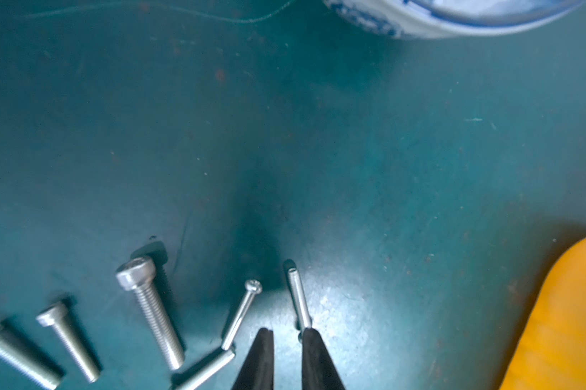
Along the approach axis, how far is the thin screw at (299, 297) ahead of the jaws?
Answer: I'd say 20 mm.
